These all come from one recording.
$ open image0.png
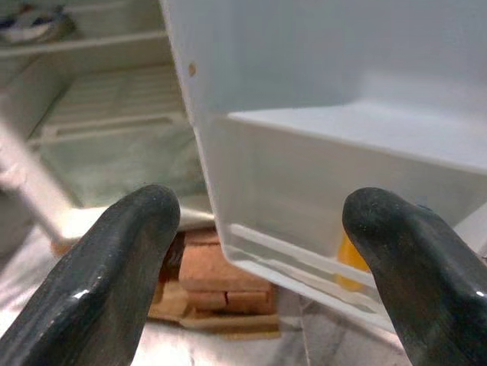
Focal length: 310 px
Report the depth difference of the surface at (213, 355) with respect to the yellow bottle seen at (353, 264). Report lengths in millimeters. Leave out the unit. 287
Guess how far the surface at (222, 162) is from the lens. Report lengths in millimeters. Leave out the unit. 458
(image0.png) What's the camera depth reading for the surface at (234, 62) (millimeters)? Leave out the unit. 381
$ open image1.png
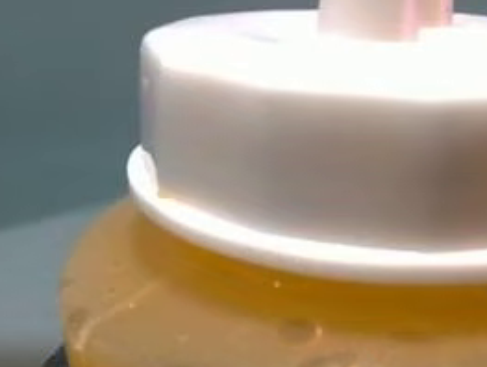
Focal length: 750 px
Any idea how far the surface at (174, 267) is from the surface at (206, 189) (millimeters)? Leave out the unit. 6
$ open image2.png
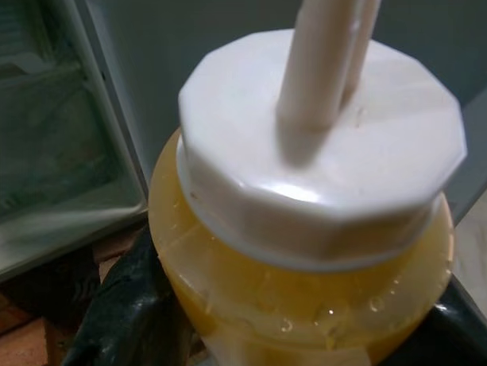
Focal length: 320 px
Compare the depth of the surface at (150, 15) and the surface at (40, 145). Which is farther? surface at (40, 145)
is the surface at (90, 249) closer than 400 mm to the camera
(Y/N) N
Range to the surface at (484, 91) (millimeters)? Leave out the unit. 294
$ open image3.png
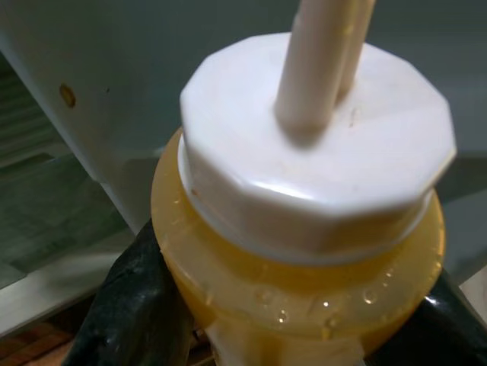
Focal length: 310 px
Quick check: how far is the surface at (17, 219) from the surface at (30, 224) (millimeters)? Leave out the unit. 25
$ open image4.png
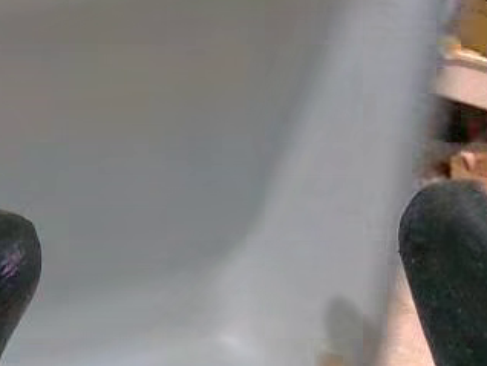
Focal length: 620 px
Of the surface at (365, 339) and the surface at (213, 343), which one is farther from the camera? surface at (213, 343)
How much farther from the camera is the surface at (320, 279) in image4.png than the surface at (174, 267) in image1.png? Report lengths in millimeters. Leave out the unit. 172
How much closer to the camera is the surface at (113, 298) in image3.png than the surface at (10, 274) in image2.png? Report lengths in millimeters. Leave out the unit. 425
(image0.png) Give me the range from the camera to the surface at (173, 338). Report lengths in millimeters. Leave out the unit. 828
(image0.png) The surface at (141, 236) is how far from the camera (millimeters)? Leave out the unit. 74
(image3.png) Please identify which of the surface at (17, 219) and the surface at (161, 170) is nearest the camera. surface at (161, 170)
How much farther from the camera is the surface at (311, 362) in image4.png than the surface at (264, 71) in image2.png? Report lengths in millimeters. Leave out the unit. 187
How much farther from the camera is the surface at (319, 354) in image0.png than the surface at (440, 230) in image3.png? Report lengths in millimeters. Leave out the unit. 701
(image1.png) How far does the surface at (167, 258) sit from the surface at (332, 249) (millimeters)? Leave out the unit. 13
